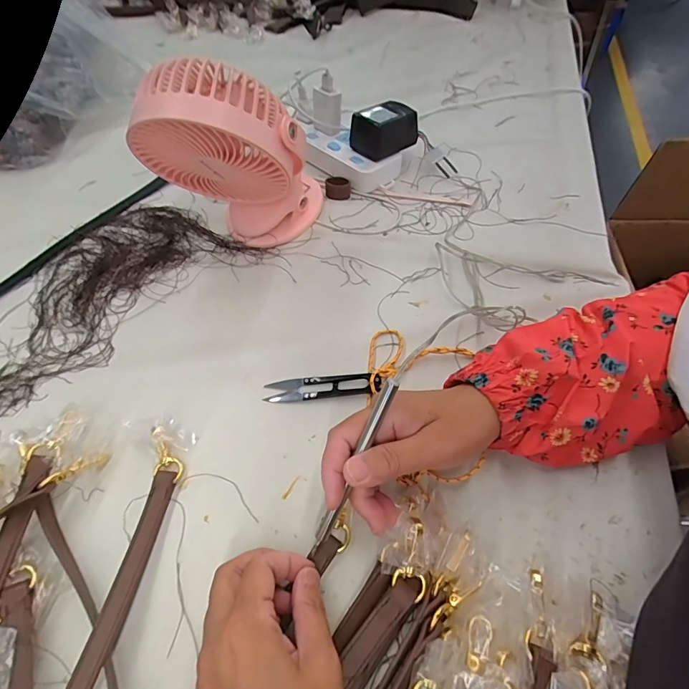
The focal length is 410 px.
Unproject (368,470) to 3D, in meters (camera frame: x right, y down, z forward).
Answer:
(0.015, 0.078, 0.252)

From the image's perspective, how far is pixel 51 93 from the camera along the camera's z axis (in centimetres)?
53.4

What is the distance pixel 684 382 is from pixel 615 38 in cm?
206.4

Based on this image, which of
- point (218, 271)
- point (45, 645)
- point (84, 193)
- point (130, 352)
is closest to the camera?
point (45, 645)

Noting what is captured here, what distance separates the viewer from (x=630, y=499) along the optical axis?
0.991ft

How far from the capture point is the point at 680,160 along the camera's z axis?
496 mm

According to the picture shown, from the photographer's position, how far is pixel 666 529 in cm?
29.0

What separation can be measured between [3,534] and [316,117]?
0.52 metres

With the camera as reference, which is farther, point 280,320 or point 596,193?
point 596,193

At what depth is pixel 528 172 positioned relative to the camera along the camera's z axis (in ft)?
1.64

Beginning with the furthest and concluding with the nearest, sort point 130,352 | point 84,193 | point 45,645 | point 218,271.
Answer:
1. point 84,193
2. point 218,271
3. point 130,352
4. point 45,645

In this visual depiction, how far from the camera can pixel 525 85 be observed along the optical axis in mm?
627

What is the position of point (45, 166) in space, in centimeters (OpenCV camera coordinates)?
(-39.4, -23.5, 54.0)

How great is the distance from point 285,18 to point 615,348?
0.82 metres

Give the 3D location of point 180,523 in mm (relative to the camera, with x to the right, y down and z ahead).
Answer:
(-124, 135, 309)

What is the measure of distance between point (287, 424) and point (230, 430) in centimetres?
4.9

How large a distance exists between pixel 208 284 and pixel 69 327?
0.459 ft

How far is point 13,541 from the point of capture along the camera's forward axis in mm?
290

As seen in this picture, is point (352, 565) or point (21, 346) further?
point (21, 346)

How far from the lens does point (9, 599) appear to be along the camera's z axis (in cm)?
26.9

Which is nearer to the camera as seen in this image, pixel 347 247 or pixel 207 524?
pixel 207 524

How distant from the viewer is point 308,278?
431 millimetres

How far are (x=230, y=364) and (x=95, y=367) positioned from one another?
0.13m
